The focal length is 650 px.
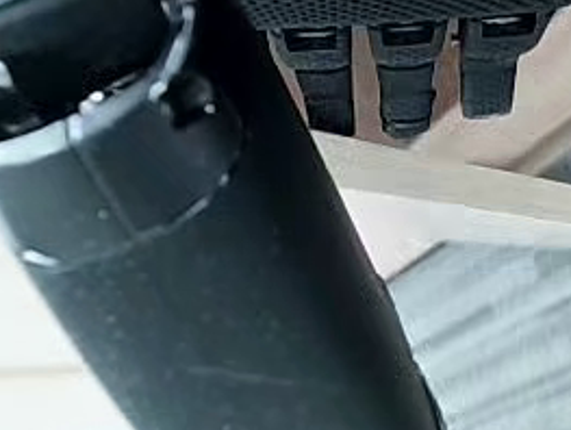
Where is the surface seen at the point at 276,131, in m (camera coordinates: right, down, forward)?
(-0.001, -0.007, 0.054)

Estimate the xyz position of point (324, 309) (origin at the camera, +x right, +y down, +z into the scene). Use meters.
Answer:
(0.003, 0.008, 0.057)

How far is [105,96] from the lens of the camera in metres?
0.050

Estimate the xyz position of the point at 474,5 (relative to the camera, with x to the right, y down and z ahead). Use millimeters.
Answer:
(23, -25, 78)

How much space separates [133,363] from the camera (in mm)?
57

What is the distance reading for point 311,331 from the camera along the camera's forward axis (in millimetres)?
57

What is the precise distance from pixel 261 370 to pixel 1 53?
0.033m

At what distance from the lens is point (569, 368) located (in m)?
0.692

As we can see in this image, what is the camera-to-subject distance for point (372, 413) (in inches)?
2.40

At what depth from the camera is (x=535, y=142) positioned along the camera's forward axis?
2.208 ft

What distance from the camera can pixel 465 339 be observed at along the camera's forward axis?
804 millimetres

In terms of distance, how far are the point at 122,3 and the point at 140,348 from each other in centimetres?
2.8

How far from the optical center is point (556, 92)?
63.6 centimetres

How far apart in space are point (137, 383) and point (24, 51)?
0.029 meters

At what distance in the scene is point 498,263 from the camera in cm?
76.9
